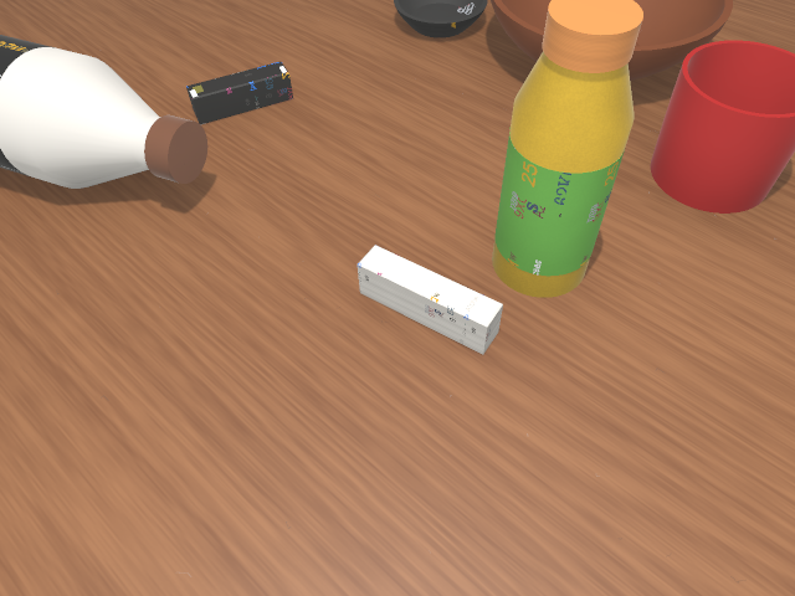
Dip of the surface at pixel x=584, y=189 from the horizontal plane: 90 degrees
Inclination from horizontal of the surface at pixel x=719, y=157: 88 degrees
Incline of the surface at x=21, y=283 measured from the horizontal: 0 degrees
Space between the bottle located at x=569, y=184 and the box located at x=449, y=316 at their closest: 2.5 centimeters
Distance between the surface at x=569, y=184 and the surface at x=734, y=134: 10.3 centimeters
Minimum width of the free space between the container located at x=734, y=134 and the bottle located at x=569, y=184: 6.1 centimeters
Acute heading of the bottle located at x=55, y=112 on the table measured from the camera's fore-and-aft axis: 66 degrees
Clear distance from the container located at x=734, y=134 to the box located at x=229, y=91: 20.8 centimeters
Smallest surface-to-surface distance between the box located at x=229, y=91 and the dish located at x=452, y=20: 9.1 centimeters
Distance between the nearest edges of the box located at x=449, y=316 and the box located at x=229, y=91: 15.0 centimeters
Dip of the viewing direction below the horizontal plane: 51 degrees
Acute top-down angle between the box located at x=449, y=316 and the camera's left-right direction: 33 degrees
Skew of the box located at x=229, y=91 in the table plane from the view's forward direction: 66 degrees
